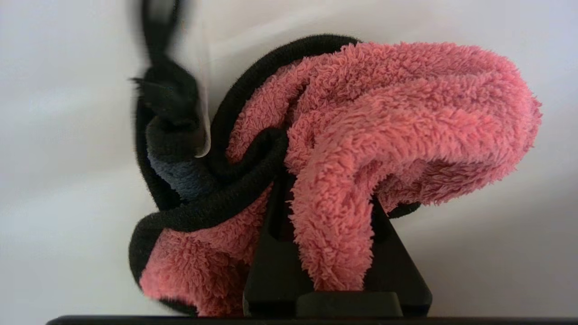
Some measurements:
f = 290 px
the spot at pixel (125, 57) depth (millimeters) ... 110
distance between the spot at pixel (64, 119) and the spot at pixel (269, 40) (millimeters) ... 85
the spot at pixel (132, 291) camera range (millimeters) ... 125
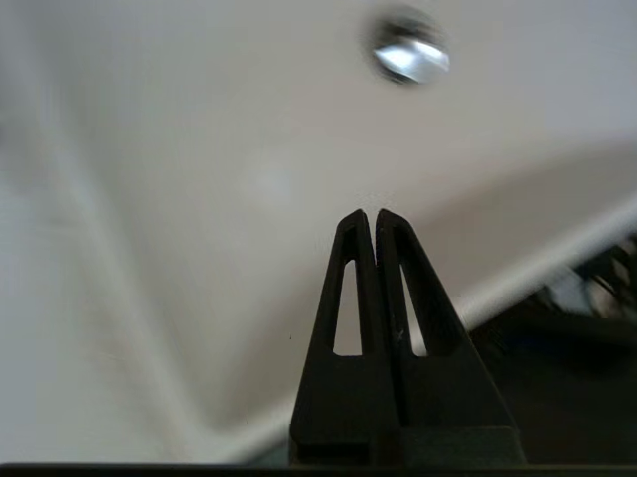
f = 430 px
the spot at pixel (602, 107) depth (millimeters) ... 458
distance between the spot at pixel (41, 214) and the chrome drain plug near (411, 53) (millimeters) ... 316
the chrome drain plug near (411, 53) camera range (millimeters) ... 381
